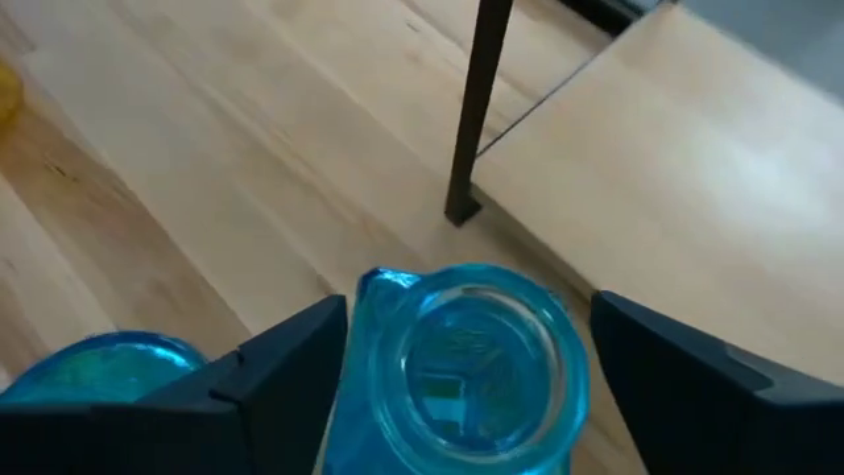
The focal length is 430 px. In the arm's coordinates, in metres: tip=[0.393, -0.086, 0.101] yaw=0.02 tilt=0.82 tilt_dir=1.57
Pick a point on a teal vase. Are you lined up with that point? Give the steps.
Teal vase: at (464, 363)
Spot straight below the gripper: (471, 310)
Offset right in the picture ≈ -0.003 m
Offset up in the picture ≈ -0.015 m
Picture right, in the arm's axes = (cos(yaw), sin(yaw)) = (cos(0.02), sin(0.02)) = (1.000, 0.020)
Picture up, in the arm's axes = (-sin(yaw), cos(yaw)) = (-0.020, 1.000)
Move = offset right * picture right + offset up * picture up = -0.003 * (1.000, 0.020) + (-0.015) * (-0.020, 1.000) = (-0.003, -0.015) m
Target = tip + move = (0.393, -0.086) + (-0.003, -0.015) = (0.390, -0.101) m
Length of the move = sqrt((-0.003)^2 + (-0.015)^2) = 0.015 m
Lined up (within 0.02 m)? 0.015 < 0.02, so yes
